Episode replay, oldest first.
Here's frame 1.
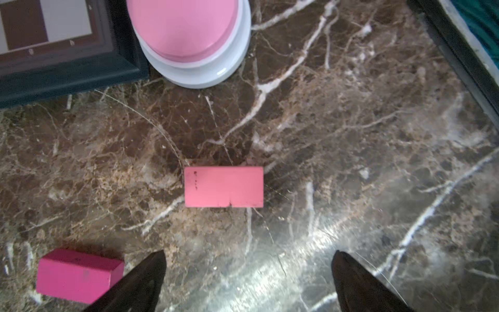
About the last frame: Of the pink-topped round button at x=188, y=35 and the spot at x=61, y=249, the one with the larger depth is the spot at x=61, y=249.
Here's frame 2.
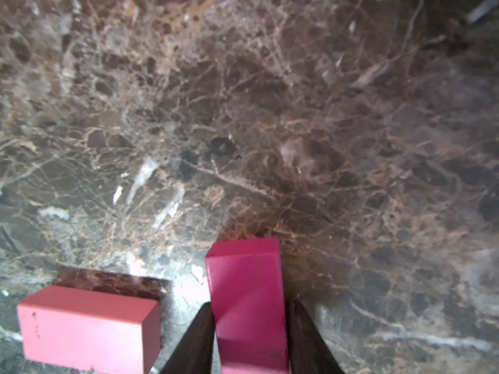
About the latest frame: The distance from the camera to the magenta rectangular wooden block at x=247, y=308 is 7.9 centimetres.
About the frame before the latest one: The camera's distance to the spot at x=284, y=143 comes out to 14.5 centimetres.
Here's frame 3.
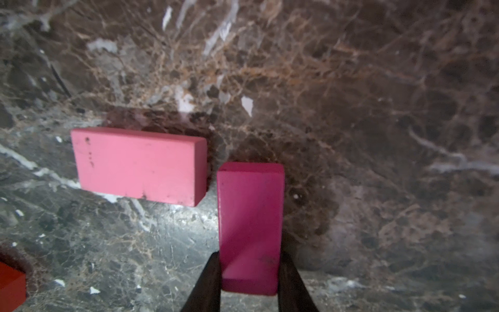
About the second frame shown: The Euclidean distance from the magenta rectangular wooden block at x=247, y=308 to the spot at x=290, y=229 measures 3.4 centimetres.
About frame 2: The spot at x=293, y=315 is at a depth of 8.1 centimetres.
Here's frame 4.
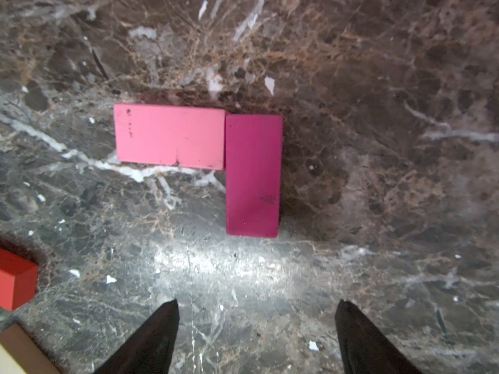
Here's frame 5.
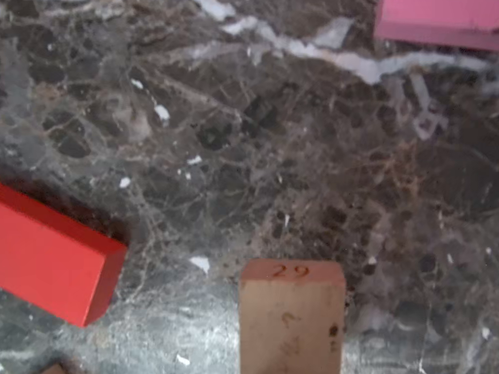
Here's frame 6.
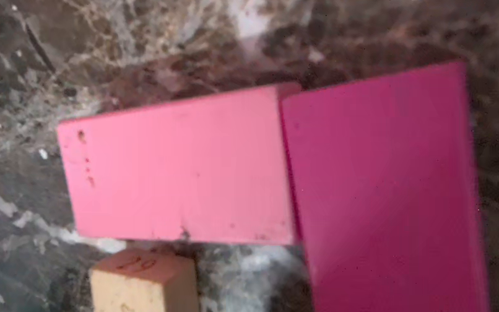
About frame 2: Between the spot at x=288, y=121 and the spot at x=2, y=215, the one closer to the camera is the spot at x=288, y=121.
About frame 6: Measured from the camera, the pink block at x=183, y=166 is 8.7 centimetres away.
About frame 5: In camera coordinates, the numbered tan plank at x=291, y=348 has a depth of 7.4 centimetres.
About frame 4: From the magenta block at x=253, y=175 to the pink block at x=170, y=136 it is 4.8 centimetres.
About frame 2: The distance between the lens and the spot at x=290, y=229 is 9.0 centimetres.
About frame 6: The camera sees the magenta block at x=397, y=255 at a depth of 7.1 centimetres.
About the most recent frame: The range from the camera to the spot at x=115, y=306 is 10.6 centimetres.
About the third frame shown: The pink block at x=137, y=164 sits 7.9 centimetres from the camera.
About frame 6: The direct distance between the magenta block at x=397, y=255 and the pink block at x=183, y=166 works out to 4.4 centimetres.
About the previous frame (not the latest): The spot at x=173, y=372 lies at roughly 13.6 centimetres from the camera.
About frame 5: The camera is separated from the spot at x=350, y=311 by 12.0 centimetres.
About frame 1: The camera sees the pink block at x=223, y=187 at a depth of 13.3 centimetres.
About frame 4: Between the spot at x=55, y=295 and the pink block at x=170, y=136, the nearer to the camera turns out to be the pink block at x=170, y=136.
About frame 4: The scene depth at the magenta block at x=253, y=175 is 10.9 centimetres.
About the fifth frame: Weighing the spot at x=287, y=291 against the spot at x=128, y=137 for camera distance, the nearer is the spot at x=287, y=291.
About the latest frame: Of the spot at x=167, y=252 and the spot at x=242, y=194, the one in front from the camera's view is the spot at x=242, y=194.
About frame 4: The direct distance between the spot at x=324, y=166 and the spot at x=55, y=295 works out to 21.5 centimetres.
